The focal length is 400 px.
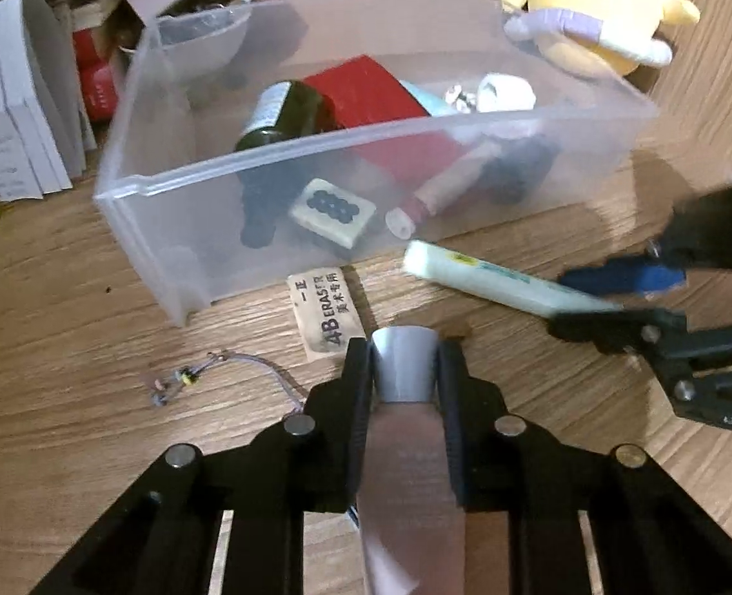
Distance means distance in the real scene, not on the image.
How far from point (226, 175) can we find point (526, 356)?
138mm

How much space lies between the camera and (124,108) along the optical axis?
115mm

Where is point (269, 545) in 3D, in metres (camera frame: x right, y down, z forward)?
(-0.016, 0.040, 0.054)

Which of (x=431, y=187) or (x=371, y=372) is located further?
(x=431, y=187)

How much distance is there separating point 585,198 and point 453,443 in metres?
0.192

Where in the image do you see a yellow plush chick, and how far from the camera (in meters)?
(600, 2), 0.229 meters

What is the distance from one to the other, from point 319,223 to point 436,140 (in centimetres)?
5.2

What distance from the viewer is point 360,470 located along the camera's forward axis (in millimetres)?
81

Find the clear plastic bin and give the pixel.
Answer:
(213, 195)

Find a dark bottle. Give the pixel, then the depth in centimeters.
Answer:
[278, 118], 16.4 centimeters

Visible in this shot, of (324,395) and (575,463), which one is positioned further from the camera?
(324,395)

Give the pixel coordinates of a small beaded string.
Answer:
[186,378]

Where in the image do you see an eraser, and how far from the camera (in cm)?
[326, 314], 15.6 cm

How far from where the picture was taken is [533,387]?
15.4 centimetres

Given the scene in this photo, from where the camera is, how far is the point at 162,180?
0.100 m

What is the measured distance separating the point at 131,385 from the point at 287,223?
0.318ft

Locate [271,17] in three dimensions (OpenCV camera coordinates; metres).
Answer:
(-0.063, -0.168, 0.193)

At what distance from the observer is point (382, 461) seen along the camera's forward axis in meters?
0.098

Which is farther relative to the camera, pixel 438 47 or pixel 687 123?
pixel 687 123

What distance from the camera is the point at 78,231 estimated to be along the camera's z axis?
0.598ft

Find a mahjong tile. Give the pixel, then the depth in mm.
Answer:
(333,211), 141 mm

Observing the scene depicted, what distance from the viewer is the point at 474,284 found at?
164mm

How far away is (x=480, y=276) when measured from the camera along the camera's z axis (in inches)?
6.40
